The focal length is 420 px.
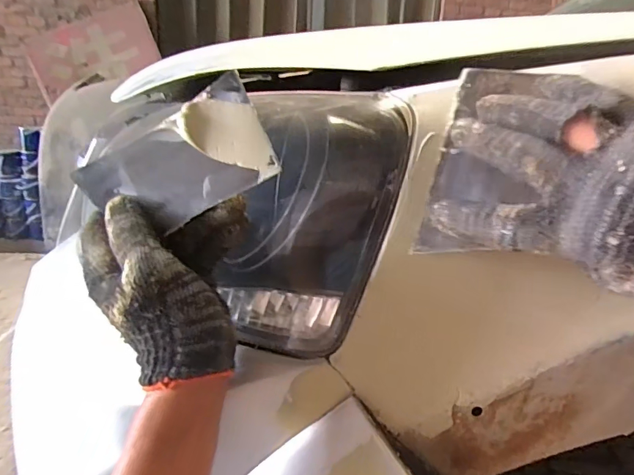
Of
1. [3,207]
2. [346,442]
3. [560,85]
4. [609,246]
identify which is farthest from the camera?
[3,207]

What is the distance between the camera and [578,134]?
0.222 meters

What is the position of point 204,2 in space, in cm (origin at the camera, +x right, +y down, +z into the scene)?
(-56.4, -118.0, 212.5)

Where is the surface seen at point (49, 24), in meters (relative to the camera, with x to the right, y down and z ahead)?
(-1.113, -0.885, 1.763)

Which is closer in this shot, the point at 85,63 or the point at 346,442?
the point at 346,442

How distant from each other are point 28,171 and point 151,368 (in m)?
2.000

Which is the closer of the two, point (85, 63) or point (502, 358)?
point (502, 358)

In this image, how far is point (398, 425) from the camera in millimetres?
295

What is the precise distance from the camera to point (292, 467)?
299mm

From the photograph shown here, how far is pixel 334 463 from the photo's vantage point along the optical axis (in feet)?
0.940

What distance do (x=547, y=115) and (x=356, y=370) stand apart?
7.87 inches

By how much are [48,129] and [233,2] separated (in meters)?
1.107

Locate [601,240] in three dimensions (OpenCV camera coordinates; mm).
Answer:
(137, 1, 205)

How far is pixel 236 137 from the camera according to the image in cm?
26.2

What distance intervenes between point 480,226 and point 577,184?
0.053 m

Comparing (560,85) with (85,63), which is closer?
(560,85)

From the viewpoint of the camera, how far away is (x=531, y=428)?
300 mm

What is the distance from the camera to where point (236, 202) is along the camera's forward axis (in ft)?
0.897

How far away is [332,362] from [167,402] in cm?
11.3

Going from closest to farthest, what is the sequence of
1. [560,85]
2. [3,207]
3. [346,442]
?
[560,85] → [346,442] → [3,207]

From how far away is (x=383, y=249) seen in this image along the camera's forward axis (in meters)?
0.287

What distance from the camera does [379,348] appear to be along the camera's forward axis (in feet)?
0.970

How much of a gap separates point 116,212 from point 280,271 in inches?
5.72
